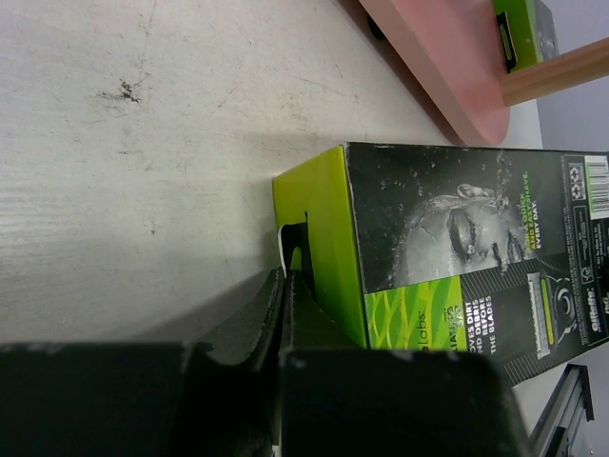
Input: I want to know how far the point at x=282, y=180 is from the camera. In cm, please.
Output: Around 15.2 cm.
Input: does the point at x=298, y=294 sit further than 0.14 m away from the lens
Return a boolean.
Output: False
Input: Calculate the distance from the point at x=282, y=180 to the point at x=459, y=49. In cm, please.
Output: Around 21.3 cm.
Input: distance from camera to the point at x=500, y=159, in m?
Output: Around 0.155 m.
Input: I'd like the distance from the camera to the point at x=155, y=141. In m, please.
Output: Around 0.125 m.
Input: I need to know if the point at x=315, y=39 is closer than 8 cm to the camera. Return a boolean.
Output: False
